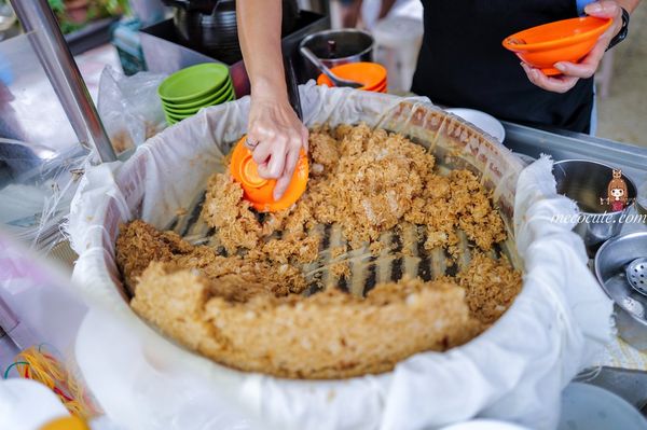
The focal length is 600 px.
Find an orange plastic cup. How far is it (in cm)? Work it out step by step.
Pixel: (556, 42)
Opposite edges: (505, 47), (613, 21)
Size in the image = sqrt((613 - 505)^2 + (47 - 21)^2) = 111 px
Physical size: about 13.9 cm
Depth = focal length * physical size / size in the image = 600 * 13.9 / 111 = 75.1 cm
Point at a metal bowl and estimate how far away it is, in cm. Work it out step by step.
Pixel: (589, 197)
Opposite edges: (575, 160), (607, 239)
Size in the image = sqrt((607 - 575)^2 + (239 - 160)^2) = 85 px
Physical size: about 12.0 cm
Depth = focal length * physical size / size in the image = 600 * 12.0 / 85 = 84.7 cm
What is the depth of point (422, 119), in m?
0.899
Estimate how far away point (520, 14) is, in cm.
95.8
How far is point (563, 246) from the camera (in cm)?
61.6
